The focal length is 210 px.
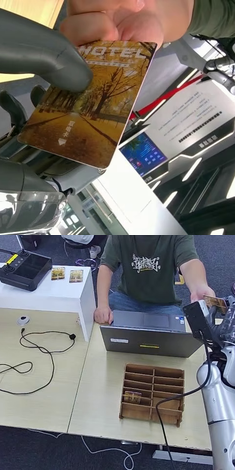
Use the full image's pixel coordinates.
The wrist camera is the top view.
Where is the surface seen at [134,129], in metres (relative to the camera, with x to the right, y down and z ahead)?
(0.106, 0.083, 1.422)

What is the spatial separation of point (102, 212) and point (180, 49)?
2.67m

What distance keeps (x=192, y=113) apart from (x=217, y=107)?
0.65 metres

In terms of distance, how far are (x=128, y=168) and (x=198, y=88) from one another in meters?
3.78

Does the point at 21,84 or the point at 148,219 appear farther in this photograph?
the point at 148,219

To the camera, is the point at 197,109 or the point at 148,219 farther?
the point at 197,109

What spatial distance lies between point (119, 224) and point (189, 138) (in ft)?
13.88

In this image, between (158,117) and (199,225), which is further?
(158,117)

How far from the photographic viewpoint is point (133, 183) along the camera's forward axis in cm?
344.6

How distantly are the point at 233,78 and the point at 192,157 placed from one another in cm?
481.9

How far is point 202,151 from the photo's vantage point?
245.71 inches

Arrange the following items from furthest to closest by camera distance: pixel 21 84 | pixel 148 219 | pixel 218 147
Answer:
pixel 218 147 → pixel 148 219 → pixel 21 84

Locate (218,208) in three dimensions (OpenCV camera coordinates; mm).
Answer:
(1565, 1433, 3522)

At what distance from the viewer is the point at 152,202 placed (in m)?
3.42

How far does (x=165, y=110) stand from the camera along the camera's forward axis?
22.332 feet

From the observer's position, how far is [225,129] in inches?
237.98

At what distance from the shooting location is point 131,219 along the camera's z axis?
3.05 meters

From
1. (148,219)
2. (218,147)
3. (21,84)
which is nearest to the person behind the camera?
(21,84)

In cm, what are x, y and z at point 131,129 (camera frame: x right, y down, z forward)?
(8.7, 8.0, 141.9)

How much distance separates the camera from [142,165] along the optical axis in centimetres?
660.2

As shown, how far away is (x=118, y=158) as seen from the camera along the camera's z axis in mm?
3567

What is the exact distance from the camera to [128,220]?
303.0 centimetres

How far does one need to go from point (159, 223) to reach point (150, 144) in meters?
3.87
